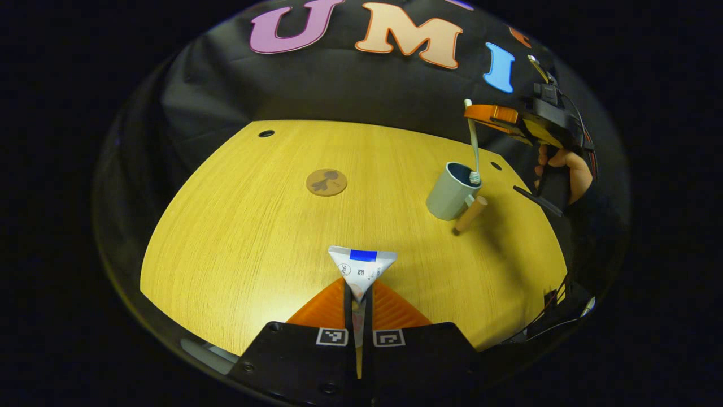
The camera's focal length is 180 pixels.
Q: i need the depth for pixel 289,154
A: Pixel 289,154 appears at a camera distance of 36.9 centimeters.
Q: In this picture, how far from the camera is the toothpaste seen at 361,268?
A: The distance from the camera to the toothpaste seen at 361,268 comes out to 12.3 centimeters.
Q: Determine whether the worktop seen at 237,226 or pixel 456,168 is closer to the camera.
A: Of the worktop seen at 237,226 and pixel 456,168, the camera is closer to the worktop seen at 237,226.
Q: Can you tell how far pixel 470,304 is from the camera?
A: The range from the camera to pixel 470,304 is 18.1 centimeters.
